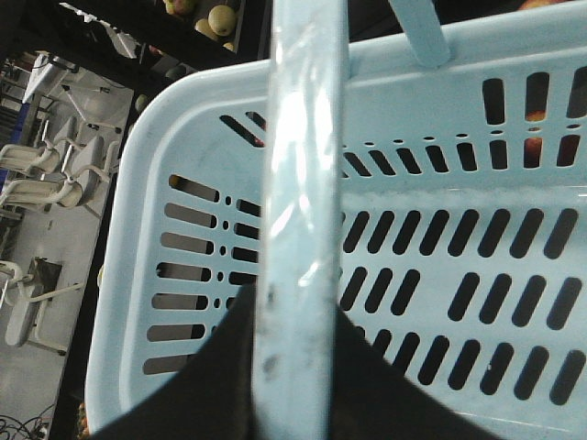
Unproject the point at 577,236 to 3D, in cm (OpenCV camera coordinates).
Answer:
(17.2, 2.1, 26.6)

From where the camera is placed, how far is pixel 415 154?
25.4 centimetres

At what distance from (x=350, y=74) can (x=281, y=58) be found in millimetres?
114

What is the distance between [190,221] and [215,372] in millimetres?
202

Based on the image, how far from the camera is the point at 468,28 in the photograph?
0.544 ft

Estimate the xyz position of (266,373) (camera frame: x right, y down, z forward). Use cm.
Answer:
(-0.2, 2.8, 7.3)

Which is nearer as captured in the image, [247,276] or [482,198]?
[482,198]

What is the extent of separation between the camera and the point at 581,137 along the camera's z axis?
21.4 centimetres

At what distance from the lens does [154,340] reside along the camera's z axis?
0.854ft

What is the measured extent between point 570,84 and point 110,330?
23.0 cm

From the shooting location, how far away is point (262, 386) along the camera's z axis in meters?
0.07

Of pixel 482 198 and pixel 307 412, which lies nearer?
pixel 307 412

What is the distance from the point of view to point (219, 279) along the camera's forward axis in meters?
0.30

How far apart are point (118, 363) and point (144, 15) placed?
0.77 metres

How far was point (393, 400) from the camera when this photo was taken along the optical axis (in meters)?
0.07

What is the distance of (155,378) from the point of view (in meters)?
0.24

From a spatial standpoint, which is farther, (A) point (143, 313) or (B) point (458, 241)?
(B) point (458, 241)

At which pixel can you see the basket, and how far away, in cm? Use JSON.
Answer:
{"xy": [148, 165], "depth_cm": 23.8}

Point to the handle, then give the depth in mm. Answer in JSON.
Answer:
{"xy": [303, 183], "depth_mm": 81}
